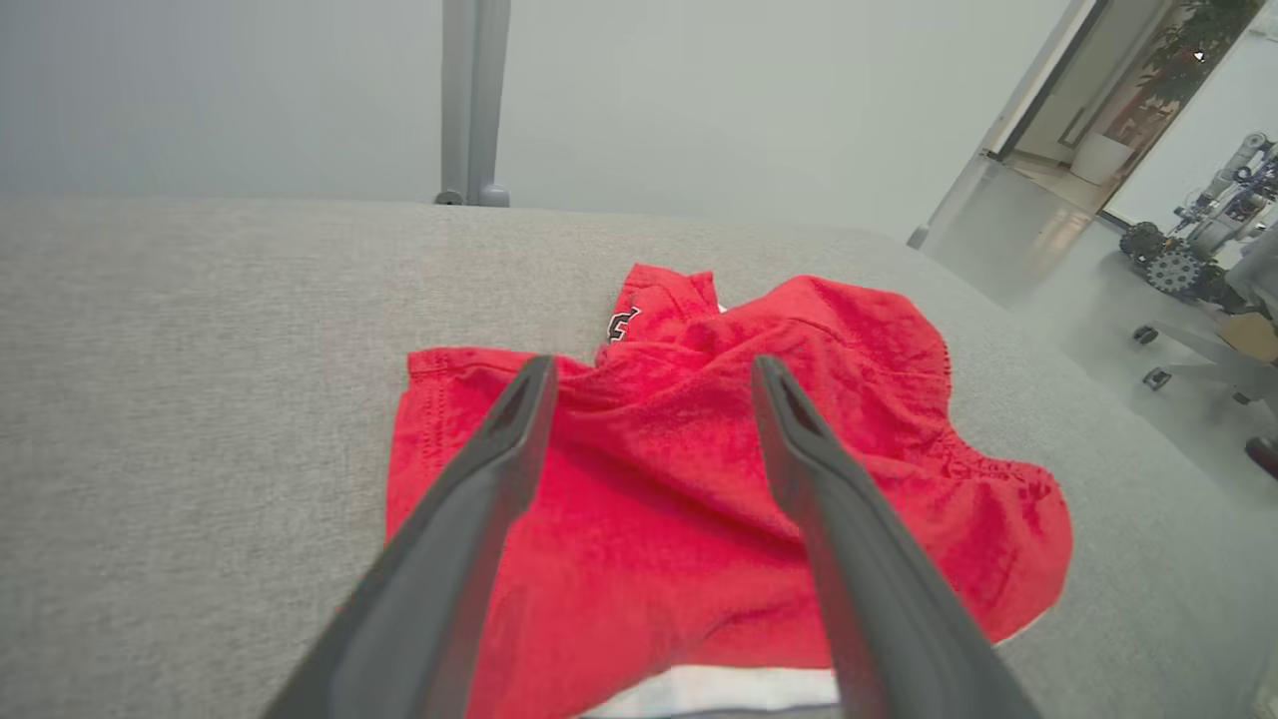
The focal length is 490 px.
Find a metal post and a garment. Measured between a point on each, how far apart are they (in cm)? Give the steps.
Metal post: pixel (469, 101), depth: about 56.2 cm
Garment: pixel (699, 478), depth: about 17.6 cm
Offset in the image plane: about 40.0 cm
Depth offset = 56.2 - 17.6 = 38.6 cm
Distance = sqrt(offset in the image plane^2 + depth offset^2) = sqrt(40.0^2 + 38.6^2) = 55.6 cm
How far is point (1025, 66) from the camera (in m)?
0.827
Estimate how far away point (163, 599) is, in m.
0.127
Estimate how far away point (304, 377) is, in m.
0.190
